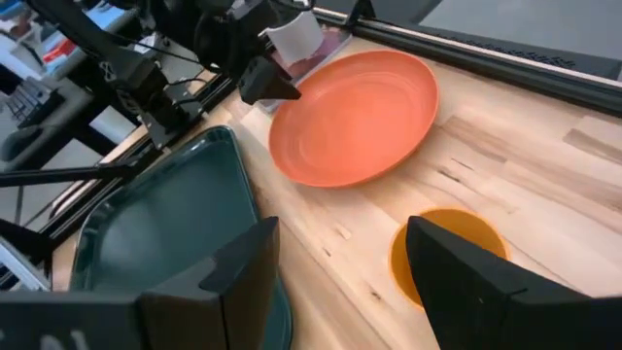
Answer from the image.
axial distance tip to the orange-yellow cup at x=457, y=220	116 mm.
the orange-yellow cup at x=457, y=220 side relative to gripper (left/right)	Right.
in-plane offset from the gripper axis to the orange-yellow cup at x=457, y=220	Right 96 mm, then down 57 mm.
